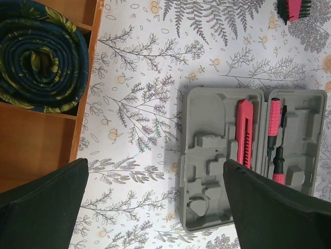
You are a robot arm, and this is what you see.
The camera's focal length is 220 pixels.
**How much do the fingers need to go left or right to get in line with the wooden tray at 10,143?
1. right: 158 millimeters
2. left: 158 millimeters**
2

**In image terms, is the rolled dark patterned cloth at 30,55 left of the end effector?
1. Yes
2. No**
1

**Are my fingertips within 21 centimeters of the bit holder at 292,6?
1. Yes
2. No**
2

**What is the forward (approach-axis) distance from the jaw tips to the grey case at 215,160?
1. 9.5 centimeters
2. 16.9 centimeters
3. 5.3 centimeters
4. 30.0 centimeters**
1

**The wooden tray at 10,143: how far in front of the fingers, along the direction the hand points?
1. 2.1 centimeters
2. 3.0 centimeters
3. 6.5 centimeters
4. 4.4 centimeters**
3

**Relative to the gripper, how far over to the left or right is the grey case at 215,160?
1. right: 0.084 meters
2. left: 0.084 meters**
1

